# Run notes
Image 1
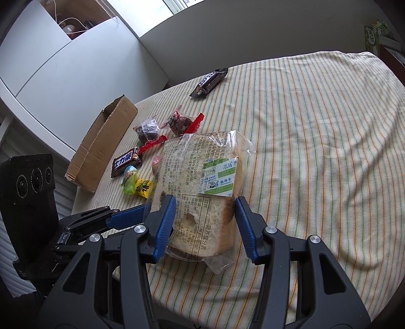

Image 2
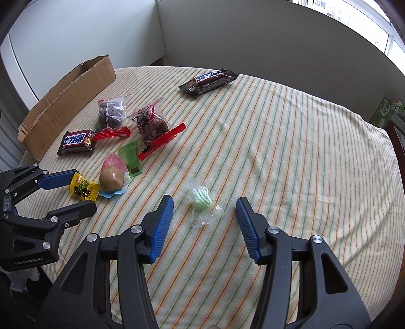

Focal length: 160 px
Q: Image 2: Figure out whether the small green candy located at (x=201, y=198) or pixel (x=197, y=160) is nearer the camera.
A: The small green candy located at (x=201, y=198) is closest.
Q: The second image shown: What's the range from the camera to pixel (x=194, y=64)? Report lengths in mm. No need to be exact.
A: Around 666 millimeters.
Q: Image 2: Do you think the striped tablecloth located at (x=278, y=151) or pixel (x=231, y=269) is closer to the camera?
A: pixel (x=231, y=269)
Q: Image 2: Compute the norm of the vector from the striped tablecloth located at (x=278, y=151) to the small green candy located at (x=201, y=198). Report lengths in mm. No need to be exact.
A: The distance is about 94 millimeters.
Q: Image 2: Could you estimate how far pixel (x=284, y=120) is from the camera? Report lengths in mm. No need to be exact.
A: Roughly 173 millimeters.
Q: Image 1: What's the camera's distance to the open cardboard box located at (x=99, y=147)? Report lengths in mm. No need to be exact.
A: Close to 296 millimeters.
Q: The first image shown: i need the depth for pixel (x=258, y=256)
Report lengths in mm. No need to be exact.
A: Depth: 61 millimeters.
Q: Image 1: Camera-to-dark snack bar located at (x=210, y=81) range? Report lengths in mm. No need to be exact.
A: Roughly 260 millimeters from the viewpoint.
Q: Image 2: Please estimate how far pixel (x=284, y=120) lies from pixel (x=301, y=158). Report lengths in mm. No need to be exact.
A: Straight line: 58 millimeters.
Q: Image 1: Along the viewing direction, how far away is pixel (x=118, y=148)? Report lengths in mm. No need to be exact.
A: The depth is 336 millimeters.
